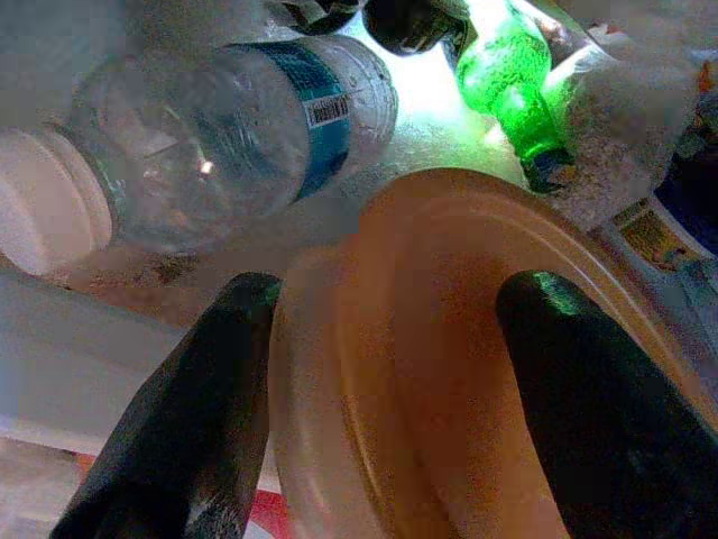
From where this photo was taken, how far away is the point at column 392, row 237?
Around 10.0 cm.

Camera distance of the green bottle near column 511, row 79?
Around 27.2 cm.

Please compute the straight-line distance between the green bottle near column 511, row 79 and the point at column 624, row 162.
Around 8.1 cm.

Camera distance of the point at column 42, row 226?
Around 8.9 cm.

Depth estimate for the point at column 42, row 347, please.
Around 9.6 cm.

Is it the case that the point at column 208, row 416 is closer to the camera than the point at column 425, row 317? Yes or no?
Yes.

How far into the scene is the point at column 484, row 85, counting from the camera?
Around 28.0 cm.

